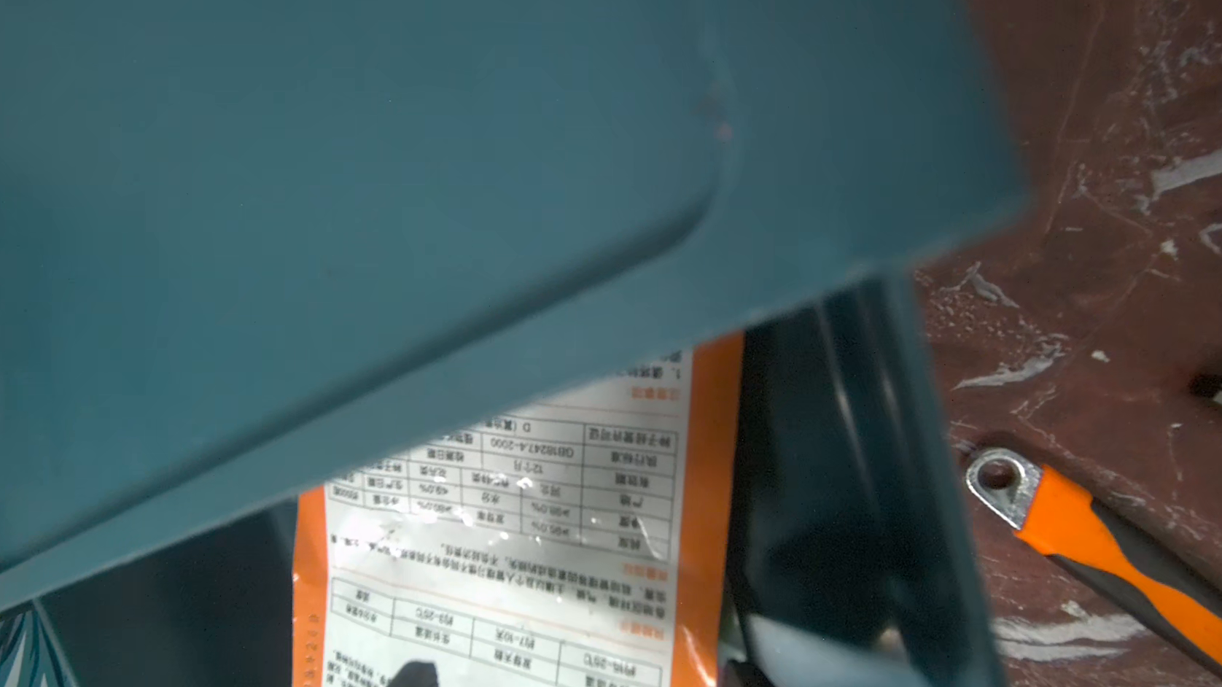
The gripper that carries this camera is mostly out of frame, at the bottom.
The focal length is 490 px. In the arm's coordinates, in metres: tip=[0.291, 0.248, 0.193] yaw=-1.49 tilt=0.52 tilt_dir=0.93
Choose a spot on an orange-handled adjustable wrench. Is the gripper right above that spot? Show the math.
Orange-handled adjustable wrench: pixel (1130, 574)
Where the gripper would land: (611, 635)
Offset right in the picture ≈ 0.160 m
Offset up in the picture ≈ -0.021 m, ignoring height (the point only appears above the landing spot because of the viewpoint)
Picture right, in the arm's axes = (cos(yaw), sin(yaw)) = (cos(-1.49), sin(-1.49)) = (0.081, -0.997)
Picture up, in the arm's axes = (-sin(yaw), cos(yaw)) = (0.997, 0.081)
Move = offset right × picture right + offset up × picture up = 0.160 × (0.081, -0.997) + (-0.021) × (0.997, 0.081) = (-0.008, -0.161) m
Target = tip + move = (0.291, 0.248) + (-0.008, -0.161) = (0.283, 0.087) m
Length of the move = √((-0.008)² + (-0.161)²) = 0.161 m
Lined up (within 0.02 m)? 0.161 ≥ 0.02, so no
